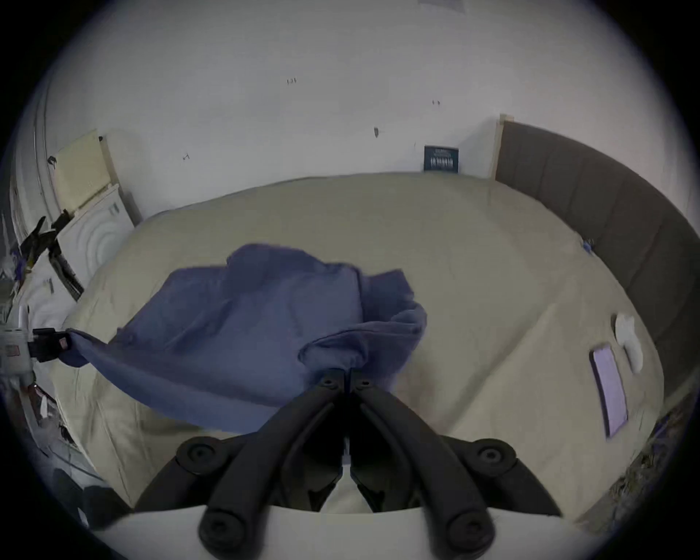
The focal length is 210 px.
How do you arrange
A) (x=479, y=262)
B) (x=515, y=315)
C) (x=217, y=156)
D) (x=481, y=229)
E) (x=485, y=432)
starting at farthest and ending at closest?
(x=217, y=156), (x=481, y=229), (x=479, y=262), (x=515, y=315), (x=485, y=432)

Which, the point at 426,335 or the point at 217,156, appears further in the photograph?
the point at 217,156

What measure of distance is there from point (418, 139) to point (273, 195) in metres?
0.69

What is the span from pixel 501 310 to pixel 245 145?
3.632ft

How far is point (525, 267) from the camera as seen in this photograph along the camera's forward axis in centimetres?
28.4

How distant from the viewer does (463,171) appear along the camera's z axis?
853mm

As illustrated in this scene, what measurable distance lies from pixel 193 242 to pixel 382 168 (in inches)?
32.58

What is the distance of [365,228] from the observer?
414mm

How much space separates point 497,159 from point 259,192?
1.05 m

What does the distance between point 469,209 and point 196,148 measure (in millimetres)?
1227

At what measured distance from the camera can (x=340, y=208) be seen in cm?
49.6

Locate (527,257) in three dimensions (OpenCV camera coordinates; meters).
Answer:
(0.338, -0.044, 0.300)

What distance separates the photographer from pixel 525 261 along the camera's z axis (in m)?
0.29

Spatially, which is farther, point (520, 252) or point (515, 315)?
point (520, 252)

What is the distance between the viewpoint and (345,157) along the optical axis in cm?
84.1

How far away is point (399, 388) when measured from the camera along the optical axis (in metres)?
0.19

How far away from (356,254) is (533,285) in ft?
1.02

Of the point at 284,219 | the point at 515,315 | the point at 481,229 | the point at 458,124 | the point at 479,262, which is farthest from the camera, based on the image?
the point at 458,124

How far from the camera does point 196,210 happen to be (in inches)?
27.97

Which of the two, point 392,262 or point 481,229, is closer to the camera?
point 392,262

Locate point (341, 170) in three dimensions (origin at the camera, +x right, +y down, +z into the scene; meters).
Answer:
(-0.039, -0.515, 0.884)

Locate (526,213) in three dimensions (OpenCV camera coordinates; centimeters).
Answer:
(48.1, -18.4, 41.2)

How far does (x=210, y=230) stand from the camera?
50.1 centimetres
